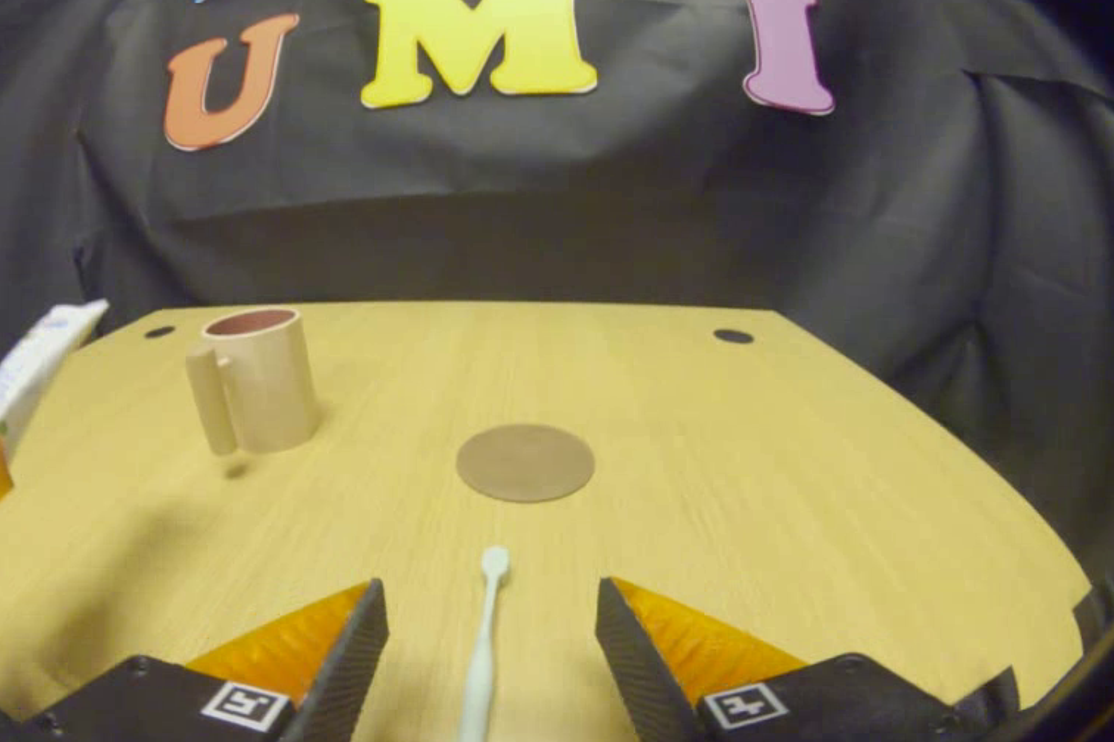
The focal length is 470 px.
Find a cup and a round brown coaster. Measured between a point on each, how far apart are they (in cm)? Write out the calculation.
Cup: at (246, 362), depth ≈ 29.2 cm
Round brown coaster: at (528, 461), depth ≈ 31.8 cm
Gap in the image plane ≈ 20.8 cm
Depth gap = 31.8 - 29.2 = 2.6 cm
Distance = √(gap in the image plane² + depth gap²) = √(20.8² + 2.6²) = 21.0 cm
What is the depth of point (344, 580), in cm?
21.2
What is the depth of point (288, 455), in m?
0.321
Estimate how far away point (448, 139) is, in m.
0.608
